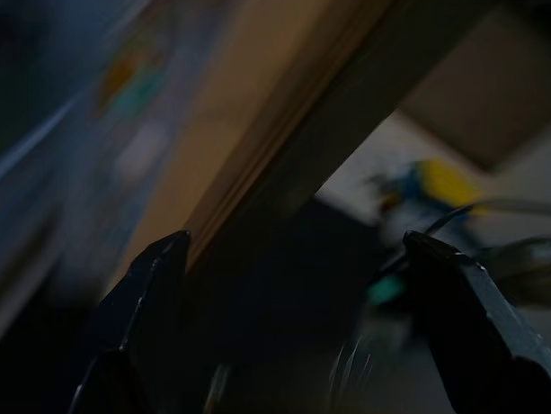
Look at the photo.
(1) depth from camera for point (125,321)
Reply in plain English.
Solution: Point (125,321) sits about 68 millimeters away.
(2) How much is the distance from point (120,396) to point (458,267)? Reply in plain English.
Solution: That's roughly 75 millimeters.
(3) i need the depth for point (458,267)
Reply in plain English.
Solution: It's 83 millimeters away.
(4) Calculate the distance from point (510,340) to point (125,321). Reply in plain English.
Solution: 71 millimeters
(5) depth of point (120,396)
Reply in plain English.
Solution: The depth is 67 millimeters.
